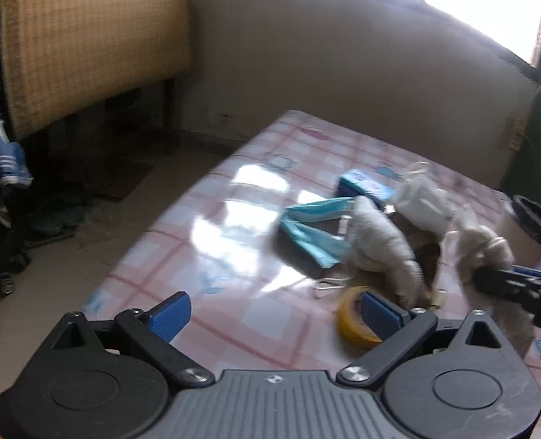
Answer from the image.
Report the depth value at the surface at 255,86. Give it in inches.

40.9

Report the depth value at the surface at 326,159. Give it in inches.

17.5

Report the depth value at the surface at 163,77. Give it in inches.

31.6

Report the depth value at the surface at 381,353. Give it in inches.

2.7

Report the depth value at the surface at 338,251. Give it in inches.

10.4

Report the depth value at the surface at 109,268. Give it in inches.

26.3

